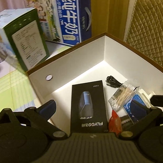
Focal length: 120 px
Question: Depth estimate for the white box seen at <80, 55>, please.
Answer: Depth: 30.8 cm.

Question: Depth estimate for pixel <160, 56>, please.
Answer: Depth: 56.0 cm.

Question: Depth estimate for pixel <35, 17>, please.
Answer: Depth: 29.4 cm.

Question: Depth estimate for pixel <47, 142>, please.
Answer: Depth: 5.6 cm.

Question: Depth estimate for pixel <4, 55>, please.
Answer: Depth: 37.9 cm.

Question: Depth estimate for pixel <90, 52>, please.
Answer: Depth: 32.2 cm.

